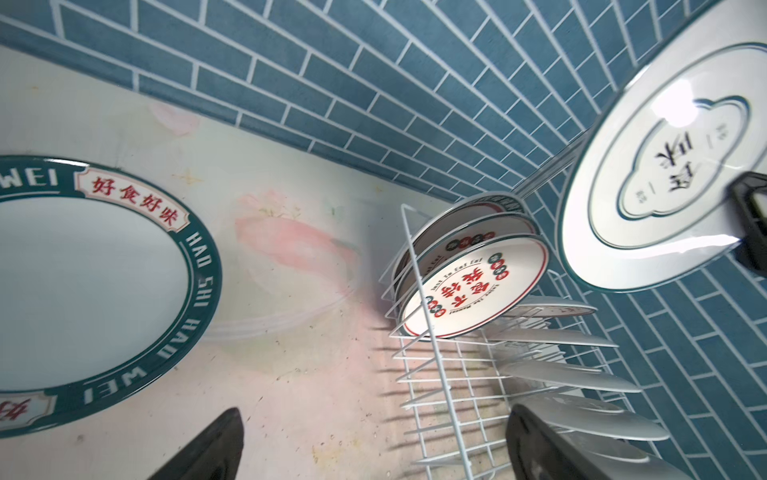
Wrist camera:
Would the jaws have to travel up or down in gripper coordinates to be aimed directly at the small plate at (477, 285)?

down

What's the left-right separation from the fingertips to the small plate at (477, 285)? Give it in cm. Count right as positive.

13.8

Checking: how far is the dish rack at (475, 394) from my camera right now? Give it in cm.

42.0

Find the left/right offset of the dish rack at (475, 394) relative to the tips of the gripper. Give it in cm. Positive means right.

16.4

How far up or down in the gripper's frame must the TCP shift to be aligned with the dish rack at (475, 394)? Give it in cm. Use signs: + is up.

-27.3

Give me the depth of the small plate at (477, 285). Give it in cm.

34.5

